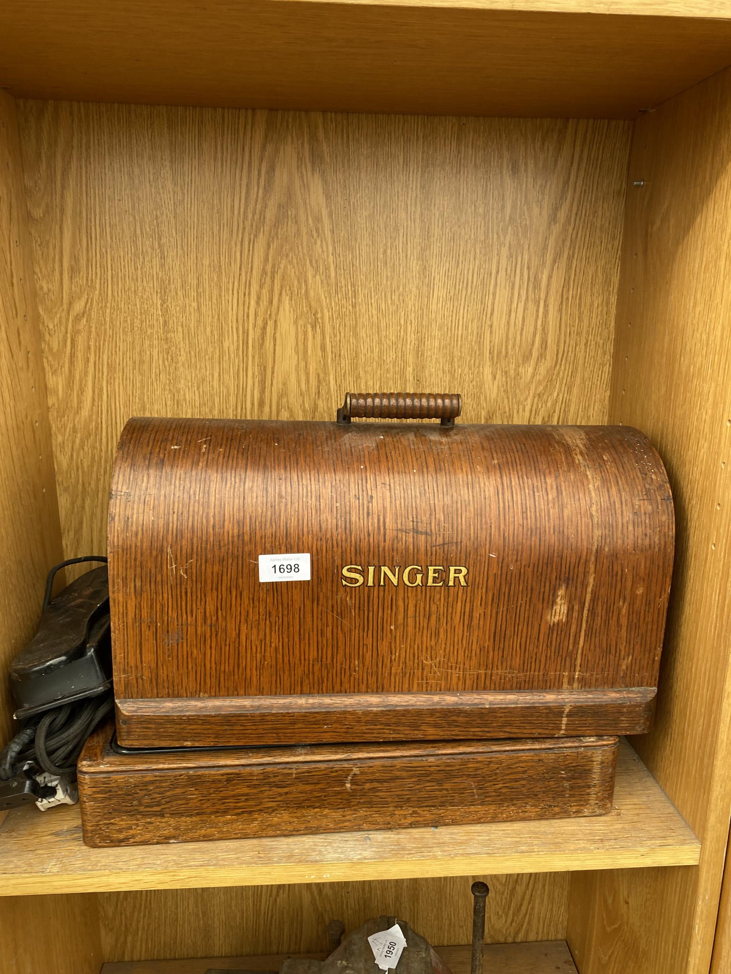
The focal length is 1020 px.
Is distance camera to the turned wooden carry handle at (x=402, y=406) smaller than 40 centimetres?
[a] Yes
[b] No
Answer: b
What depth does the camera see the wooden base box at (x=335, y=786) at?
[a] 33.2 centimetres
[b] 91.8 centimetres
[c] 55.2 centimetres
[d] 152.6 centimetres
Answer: b
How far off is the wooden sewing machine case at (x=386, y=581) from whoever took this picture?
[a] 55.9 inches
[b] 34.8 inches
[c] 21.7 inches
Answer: b
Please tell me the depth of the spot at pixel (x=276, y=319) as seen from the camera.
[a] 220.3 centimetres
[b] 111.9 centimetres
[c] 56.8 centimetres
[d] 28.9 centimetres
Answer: b
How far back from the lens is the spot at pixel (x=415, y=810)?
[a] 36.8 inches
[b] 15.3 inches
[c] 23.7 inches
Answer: a
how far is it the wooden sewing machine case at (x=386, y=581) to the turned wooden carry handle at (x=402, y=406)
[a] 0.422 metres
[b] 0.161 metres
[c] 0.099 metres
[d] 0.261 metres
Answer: b
